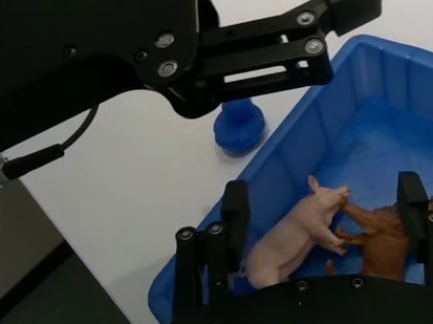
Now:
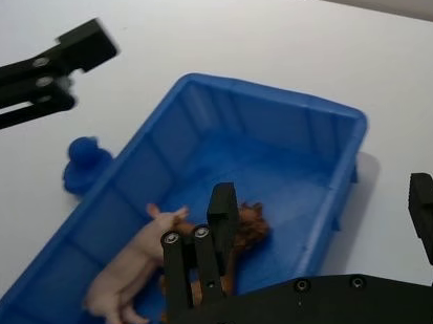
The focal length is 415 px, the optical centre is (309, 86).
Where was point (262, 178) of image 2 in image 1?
[430, 165]
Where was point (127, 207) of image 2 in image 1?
[286, 175]
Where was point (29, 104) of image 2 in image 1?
[282, 69]
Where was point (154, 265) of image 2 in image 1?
[313, 244]
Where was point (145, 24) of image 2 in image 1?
out of view
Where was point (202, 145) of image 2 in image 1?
[359, 115]
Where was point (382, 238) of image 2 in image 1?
out of view
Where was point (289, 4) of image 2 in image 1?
out of view
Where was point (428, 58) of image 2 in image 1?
out of view
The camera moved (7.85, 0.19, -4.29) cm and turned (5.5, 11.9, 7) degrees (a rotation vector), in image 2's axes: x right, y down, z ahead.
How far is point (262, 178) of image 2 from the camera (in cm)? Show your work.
In image 1: (430, 165)
Lens distortion: small
Corrected for the turn = (430, 165) rotated by (-5.5, -11.9, -7) degrees = (353, 193)
Disparity in x = 353 - 262 = 91 px
Pixels from centre = 353 - 309 = 44 px
Depth = (focal length × move right - pixels from centre × move ahead) / disparity = (415 × 7.85 - 44 × (-4.29)) / 91 = (3257.75 - (-188.76)) / 91 = 3446.51 / 91 = 37.9 cm
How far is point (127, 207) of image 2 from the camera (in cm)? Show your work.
In image 1: (286, 175)
Lens distortion: small
Corrected for the turn = (286, 175) rotated by (-5.5, -11.9, -7) degrees = (210, 229)
Disparity in x = 210 - 127 = 83 px
Pixels from centre = 210 - 309 = -99 px
Depth = (focal length × move right - pixels from centre × move ahead) / disparity = (415 × 7.85 - (-99) × (-4.29)) / 83 = (3257.75 - 424.71) / 83 = 2833.04 / 83 = 34.1 cm
